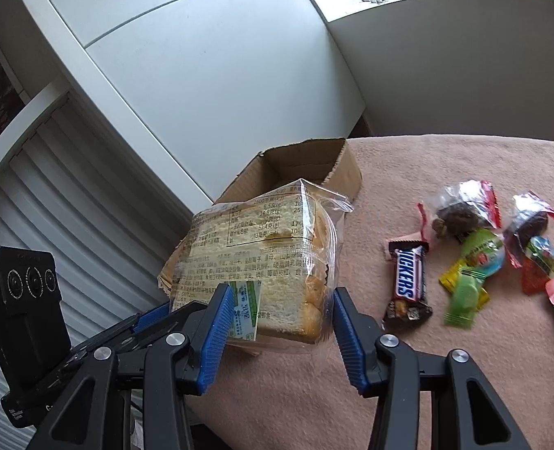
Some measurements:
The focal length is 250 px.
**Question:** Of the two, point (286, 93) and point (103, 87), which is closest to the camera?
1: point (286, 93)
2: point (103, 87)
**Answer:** 2

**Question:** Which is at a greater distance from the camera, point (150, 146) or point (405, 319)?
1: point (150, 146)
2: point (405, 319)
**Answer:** 1

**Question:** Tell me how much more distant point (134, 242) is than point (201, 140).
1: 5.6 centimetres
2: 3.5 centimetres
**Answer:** 1

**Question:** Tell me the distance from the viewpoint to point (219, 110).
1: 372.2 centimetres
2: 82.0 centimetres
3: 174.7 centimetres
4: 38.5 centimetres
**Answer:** 4

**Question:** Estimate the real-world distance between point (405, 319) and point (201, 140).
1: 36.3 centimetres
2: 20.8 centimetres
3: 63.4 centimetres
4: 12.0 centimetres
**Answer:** 1

